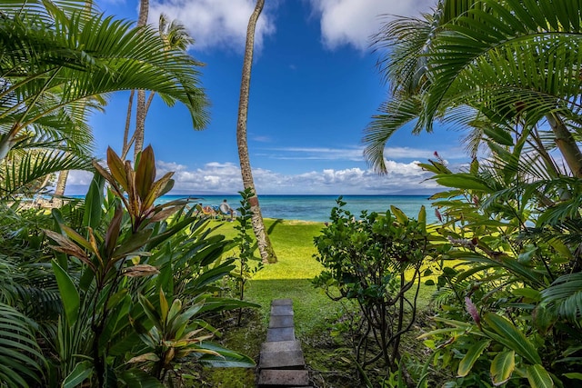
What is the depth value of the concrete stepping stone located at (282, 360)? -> 277.0 centimetres
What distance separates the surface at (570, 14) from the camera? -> 227.7 centimetres
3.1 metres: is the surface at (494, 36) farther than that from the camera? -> no
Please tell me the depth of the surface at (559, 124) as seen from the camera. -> 271.0 centimetres
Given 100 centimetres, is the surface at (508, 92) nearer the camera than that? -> no
